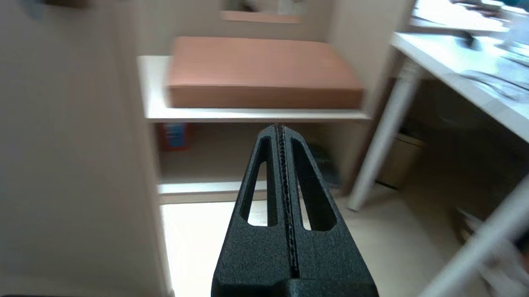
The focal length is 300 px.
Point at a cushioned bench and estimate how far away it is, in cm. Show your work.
Position in the image: (261, 71)
Edge pixels: (167, 72), (355, 74)
Size in the image = sqrt((355 - 167)^2 + (74 - 72)^2) = 188 px
True size ≈ 68.5 cm
Distance = focal length * true size / size in the image = 300 * 68.5 / 188 = 109.3 cm
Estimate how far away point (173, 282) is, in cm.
99.3
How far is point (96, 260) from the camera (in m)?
0.84
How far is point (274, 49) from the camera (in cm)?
122.8
